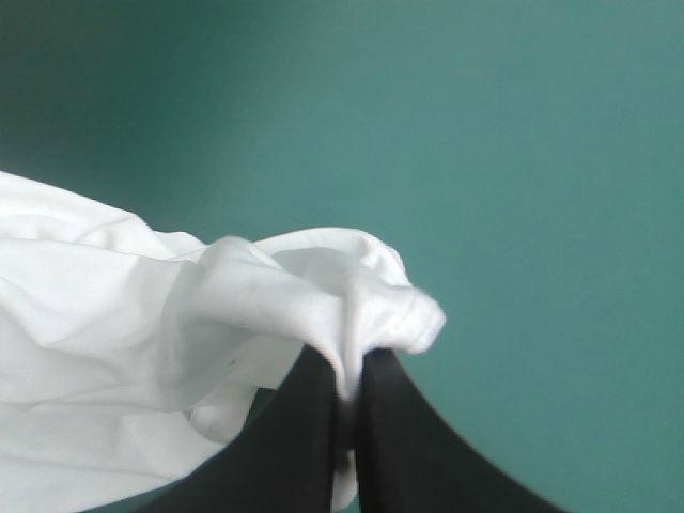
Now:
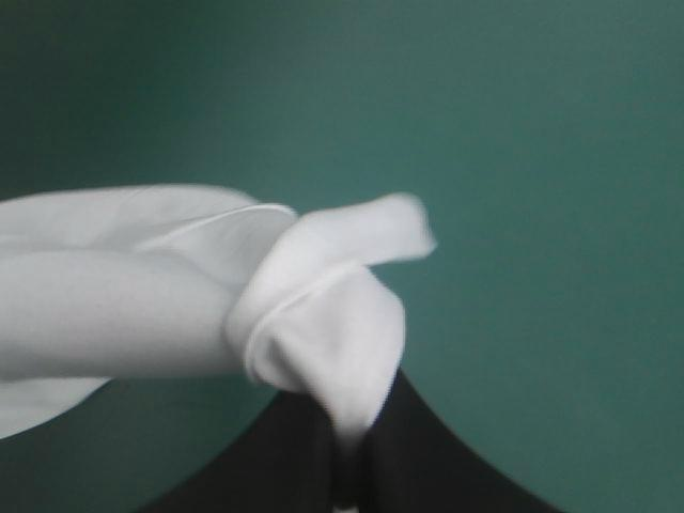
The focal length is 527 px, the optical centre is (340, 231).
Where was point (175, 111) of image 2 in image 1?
[258, 157]
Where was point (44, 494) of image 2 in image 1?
out of view
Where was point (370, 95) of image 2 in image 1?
[495, 141]
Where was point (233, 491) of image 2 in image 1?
on the gripper
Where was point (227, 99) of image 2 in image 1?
[320, 143]
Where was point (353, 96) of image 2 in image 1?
[474, 142]
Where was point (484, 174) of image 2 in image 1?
[631, 245]
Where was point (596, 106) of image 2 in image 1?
out of view
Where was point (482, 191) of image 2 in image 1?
[627, 267]
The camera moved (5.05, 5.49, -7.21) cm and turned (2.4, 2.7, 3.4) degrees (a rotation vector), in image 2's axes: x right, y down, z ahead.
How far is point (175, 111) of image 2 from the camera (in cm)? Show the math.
In image 1: (258, 157)
Lens distortion: small
Corrected for the turn = (258, 157) rotated by (-2.4, -2.7, -3.4) degrees = (229, 185)
Shift in y = 185 - 111 = 74 px
Pixels from centre = 185 - 231 = -46 px
Depth = (focal length × move down - pixels from centre × move ahead) / shift = (527 × 5.49 - (-46) × (-7.21)) / 74 = (2893.23 - 331.66) / 74 = 2561.57 / 74 = 34.6 cm
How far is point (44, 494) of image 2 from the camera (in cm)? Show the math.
In image 1: out of view, so can't triangulate
Depth ≈ 31.0 cm
